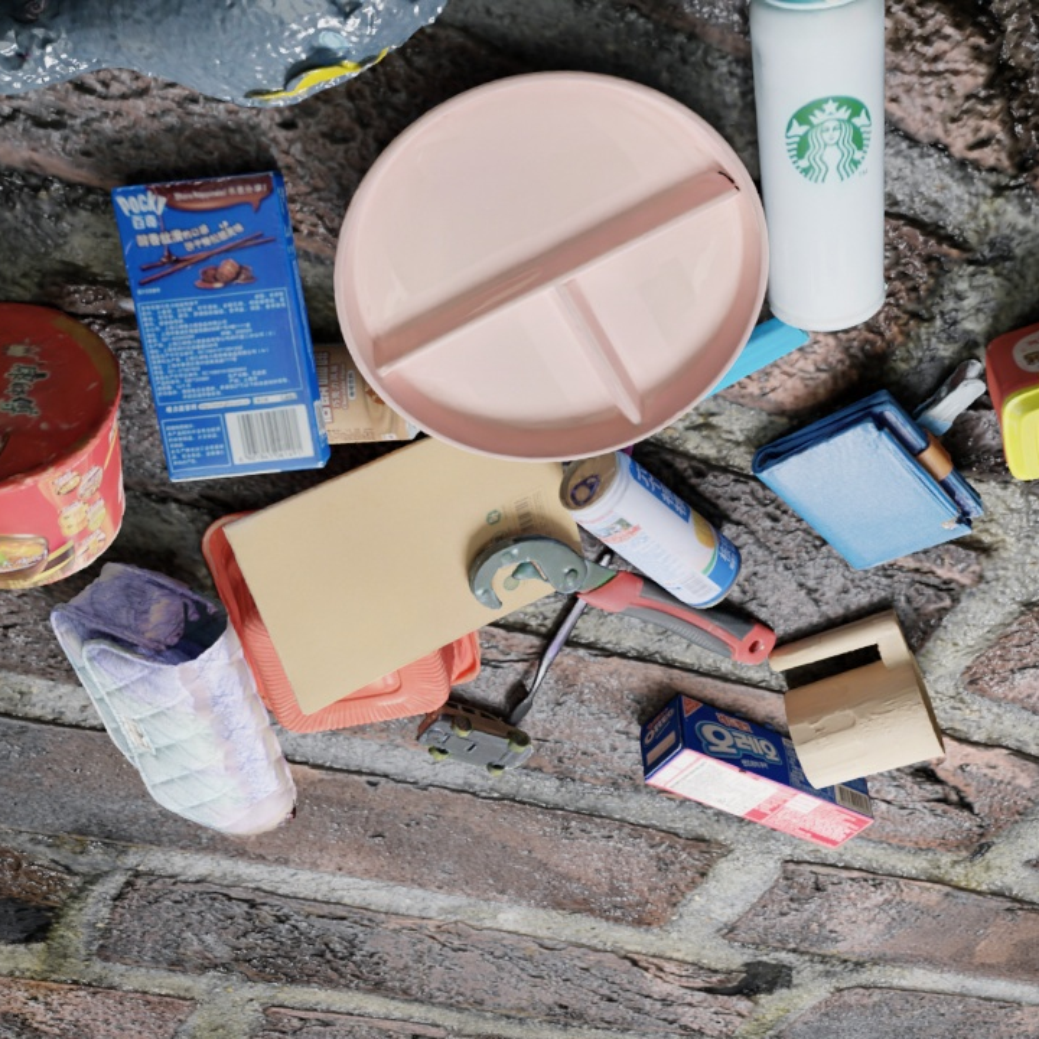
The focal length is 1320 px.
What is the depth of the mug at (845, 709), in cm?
101.5
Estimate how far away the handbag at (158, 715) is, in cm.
89.4
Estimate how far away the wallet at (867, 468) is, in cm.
87.6
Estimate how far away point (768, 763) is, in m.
1.052
